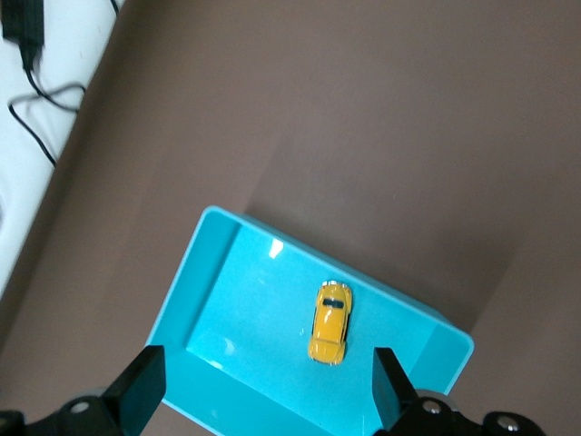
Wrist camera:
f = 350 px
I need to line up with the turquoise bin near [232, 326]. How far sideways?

To line the gripper up with the turquoise bin, it needs to move 3.0 inches left.

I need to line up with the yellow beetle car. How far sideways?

To line the gripper up with the yellow beetle car, it needs to move 2.4 inches right.

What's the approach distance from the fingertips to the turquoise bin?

Along where the gripper points, the separation between its tips and the turquoise bin is 12.9 inches.

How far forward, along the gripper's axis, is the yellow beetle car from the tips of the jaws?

Along the gripper's pointing direction, the yellow beetle car lies ahead of the fingertips by 10.7 inches.

